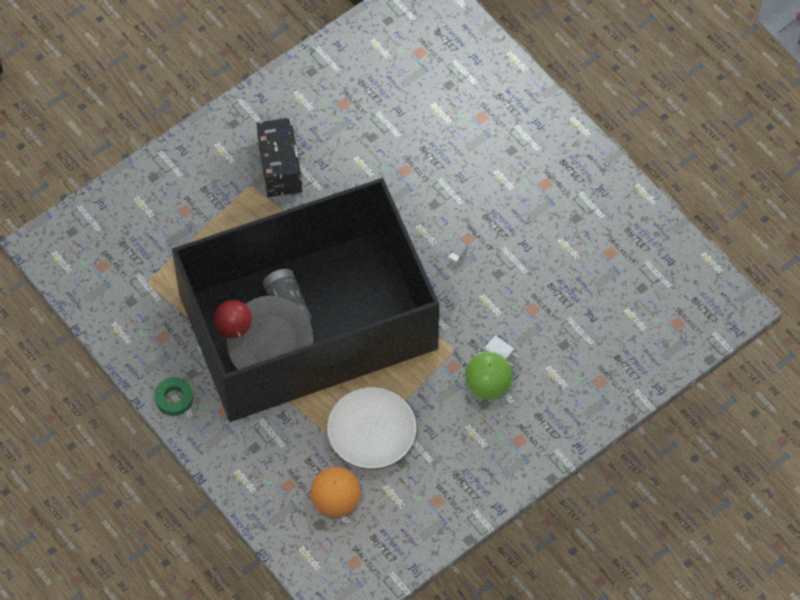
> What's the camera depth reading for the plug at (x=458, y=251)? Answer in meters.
4.5m
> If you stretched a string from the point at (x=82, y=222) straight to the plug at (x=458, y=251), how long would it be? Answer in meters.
0.7m
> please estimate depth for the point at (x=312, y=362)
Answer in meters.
4.3m
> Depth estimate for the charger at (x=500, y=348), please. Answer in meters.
4.4m
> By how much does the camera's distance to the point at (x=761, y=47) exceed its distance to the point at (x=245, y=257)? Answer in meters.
1.4m
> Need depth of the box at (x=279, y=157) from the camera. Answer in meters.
4.5m
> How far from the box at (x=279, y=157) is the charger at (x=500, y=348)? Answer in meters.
0.5m
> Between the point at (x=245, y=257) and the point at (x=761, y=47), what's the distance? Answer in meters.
1.8m
